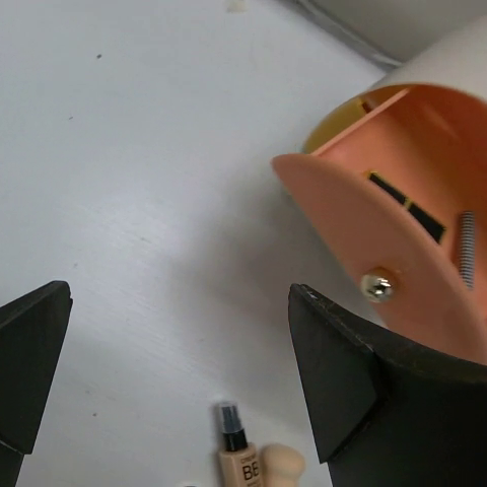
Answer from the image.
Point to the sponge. (285, 467)
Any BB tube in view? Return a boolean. True
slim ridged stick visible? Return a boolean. True
